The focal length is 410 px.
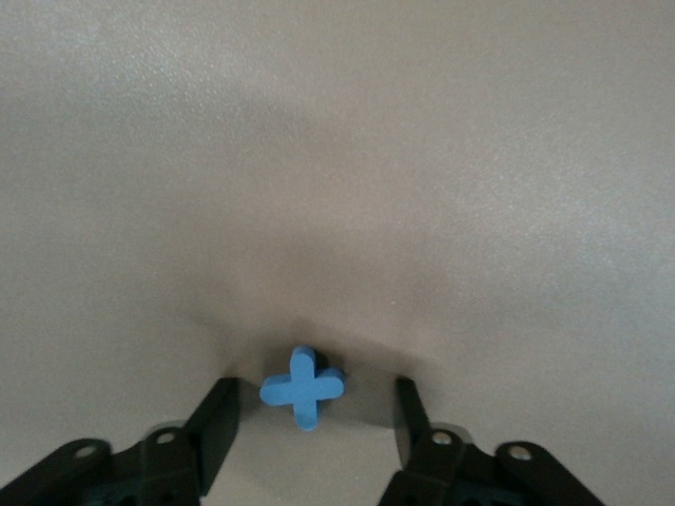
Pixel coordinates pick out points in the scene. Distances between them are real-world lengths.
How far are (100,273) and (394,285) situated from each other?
4.09 inches

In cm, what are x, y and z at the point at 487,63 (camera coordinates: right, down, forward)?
(4.6, -6.1, 12.8)

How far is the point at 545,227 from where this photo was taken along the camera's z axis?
13.8 centimetres

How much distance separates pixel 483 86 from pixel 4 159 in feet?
0.524

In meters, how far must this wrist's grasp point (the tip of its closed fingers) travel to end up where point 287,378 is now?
0.029

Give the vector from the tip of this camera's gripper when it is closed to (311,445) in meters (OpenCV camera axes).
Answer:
(-0.001, 0.010, -0.009)

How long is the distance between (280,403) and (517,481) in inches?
3.15

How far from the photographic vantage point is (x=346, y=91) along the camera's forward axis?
130 millimetres

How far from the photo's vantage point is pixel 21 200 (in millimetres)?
139

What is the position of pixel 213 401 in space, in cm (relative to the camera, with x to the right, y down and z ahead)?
(-4.3, 4.8, 13.7)

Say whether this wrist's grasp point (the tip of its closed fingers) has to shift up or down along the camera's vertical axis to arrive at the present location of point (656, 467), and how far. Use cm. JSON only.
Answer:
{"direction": "down", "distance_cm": 1.8}

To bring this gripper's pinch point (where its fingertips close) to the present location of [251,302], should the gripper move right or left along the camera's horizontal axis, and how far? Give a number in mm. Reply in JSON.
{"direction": "left", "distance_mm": 21}

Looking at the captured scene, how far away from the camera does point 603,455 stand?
6.10 inches

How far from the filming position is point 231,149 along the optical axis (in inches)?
5.29

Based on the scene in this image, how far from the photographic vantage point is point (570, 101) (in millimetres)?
130

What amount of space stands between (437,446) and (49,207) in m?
0.146

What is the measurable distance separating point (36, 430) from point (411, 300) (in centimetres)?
15.2

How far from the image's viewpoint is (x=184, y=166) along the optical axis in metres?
0.136

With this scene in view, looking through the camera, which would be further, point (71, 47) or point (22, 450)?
point (22, 450)

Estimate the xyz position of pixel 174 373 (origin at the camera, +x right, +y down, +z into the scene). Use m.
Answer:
(-0.062, 0.043, 0.151)

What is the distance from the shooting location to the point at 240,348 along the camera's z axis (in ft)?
0.487

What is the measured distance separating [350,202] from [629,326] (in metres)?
0.109

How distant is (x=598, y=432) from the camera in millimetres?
153
